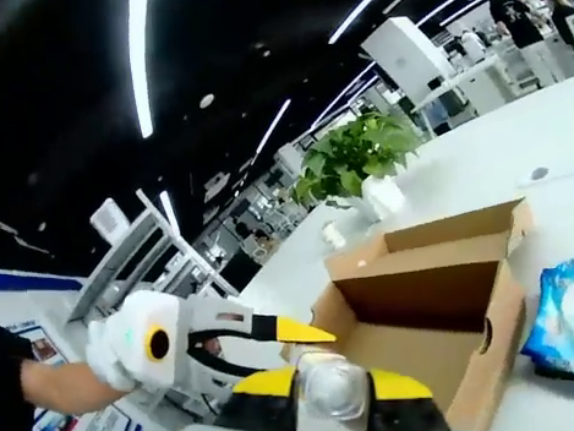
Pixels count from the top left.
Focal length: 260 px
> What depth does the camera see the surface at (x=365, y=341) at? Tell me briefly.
The distance between the lens and the surface at (x=365, y=341) is 35.2 cm.
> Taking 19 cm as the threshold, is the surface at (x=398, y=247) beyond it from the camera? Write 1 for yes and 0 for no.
1
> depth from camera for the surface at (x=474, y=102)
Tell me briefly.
The z-distance from the camera to the surface at (x=474, y=102) is 222.7 cm.
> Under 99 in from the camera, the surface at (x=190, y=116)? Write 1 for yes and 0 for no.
0
